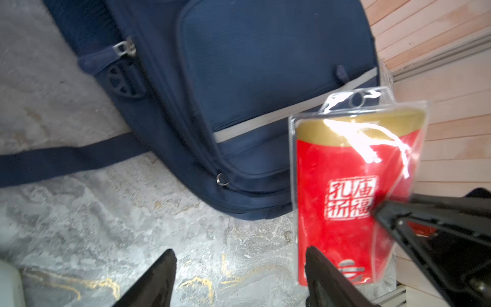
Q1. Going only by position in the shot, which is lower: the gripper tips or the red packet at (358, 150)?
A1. The gripper tips

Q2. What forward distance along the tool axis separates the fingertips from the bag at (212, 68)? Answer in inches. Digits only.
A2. 3.9

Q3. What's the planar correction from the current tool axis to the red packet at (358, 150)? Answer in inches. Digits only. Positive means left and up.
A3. (-3.2, 1.6)

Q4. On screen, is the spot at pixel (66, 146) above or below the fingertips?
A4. Above

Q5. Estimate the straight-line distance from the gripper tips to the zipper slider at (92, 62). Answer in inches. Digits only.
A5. 6.8

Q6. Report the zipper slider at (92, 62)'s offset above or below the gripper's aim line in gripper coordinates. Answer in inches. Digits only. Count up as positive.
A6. 3.6

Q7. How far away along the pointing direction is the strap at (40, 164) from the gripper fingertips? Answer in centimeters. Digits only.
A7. 6.7

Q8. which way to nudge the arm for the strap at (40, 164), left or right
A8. left

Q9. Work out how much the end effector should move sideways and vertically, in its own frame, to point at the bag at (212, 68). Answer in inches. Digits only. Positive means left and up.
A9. (0.9, 3.4)

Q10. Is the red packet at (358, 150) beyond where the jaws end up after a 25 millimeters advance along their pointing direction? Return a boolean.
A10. True

